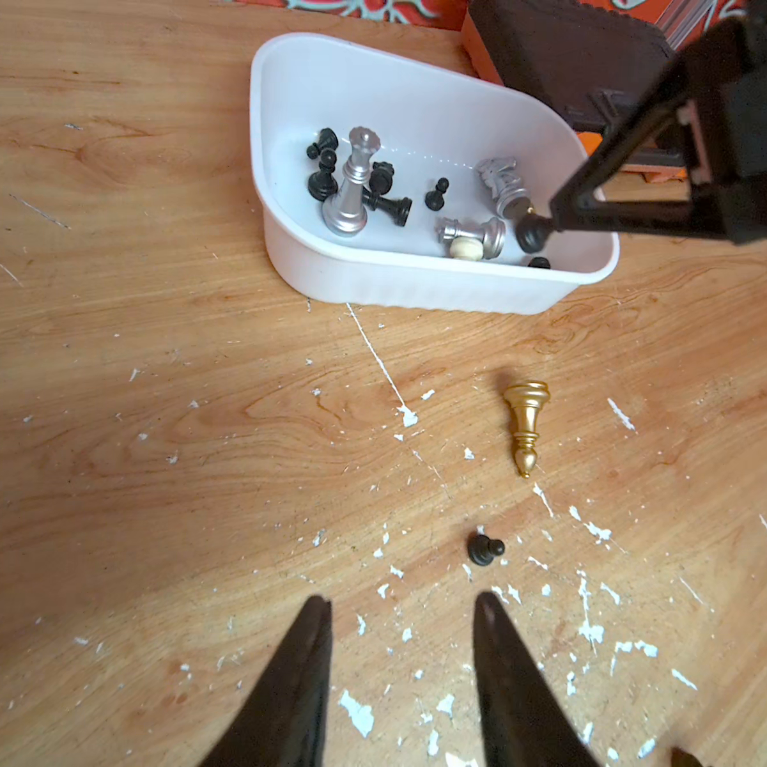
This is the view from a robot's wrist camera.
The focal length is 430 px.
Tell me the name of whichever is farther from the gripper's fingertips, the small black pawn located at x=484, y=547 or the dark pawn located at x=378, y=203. the dark pawn
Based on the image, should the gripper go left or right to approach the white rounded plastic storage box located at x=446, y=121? right
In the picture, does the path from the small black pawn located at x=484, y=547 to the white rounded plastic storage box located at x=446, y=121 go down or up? up
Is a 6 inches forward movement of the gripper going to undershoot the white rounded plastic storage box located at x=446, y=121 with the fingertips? yes
